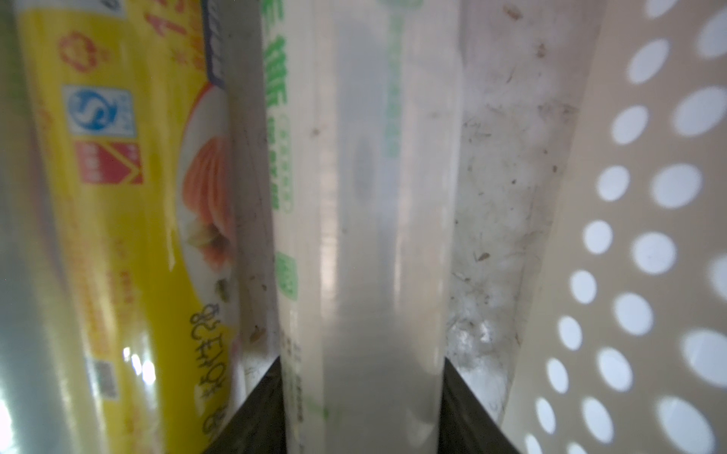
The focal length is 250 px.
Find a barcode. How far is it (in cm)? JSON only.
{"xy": [102, 366], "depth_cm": 6.4}
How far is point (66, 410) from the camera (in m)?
0.07
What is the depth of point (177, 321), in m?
0.07
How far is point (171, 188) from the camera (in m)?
0.06
